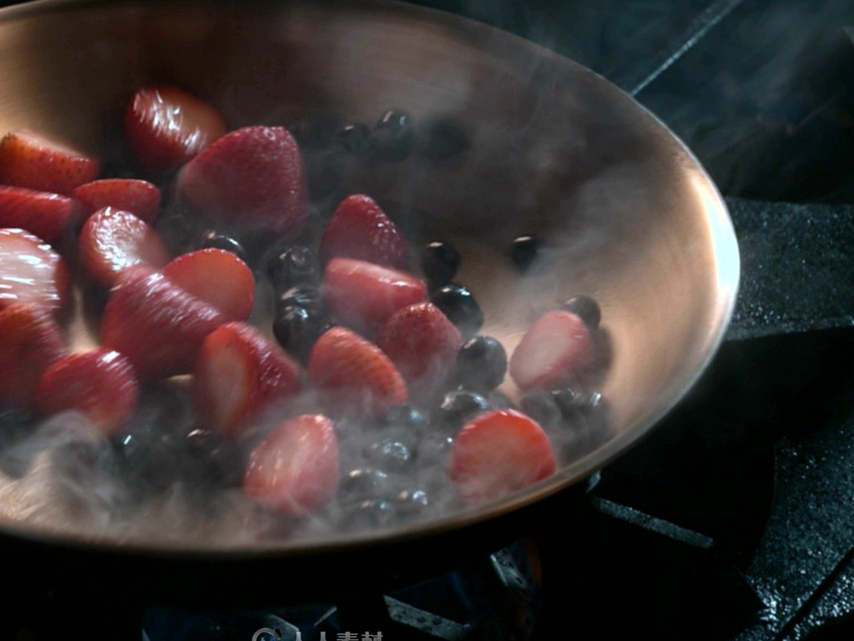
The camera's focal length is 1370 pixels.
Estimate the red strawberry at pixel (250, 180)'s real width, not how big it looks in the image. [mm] about 39 millimeters
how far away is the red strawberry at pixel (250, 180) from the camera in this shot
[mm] about 416 millimeters
